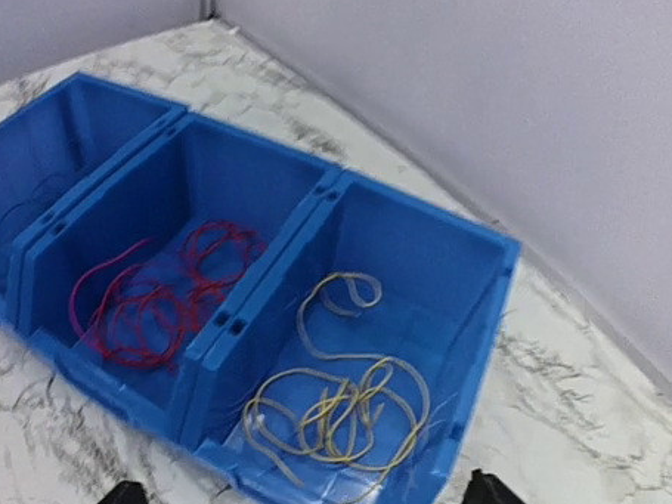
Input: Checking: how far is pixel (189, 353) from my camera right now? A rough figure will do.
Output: Estimated at 0.28 meters.
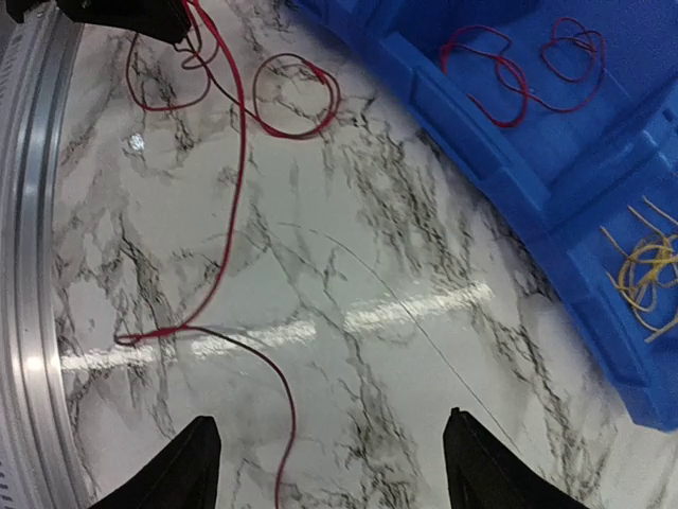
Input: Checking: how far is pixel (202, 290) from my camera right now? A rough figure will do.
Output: Estimated at 0.21 meters.
